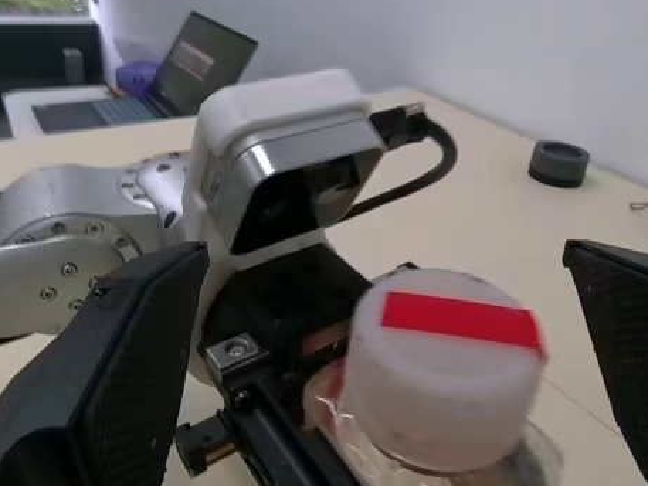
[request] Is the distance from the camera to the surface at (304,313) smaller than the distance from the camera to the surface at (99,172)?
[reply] yes
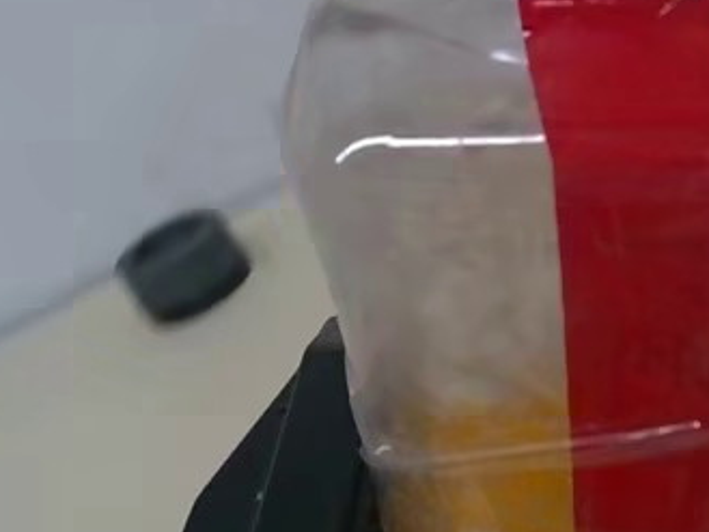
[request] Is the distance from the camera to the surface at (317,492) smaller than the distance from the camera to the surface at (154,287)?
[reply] yes
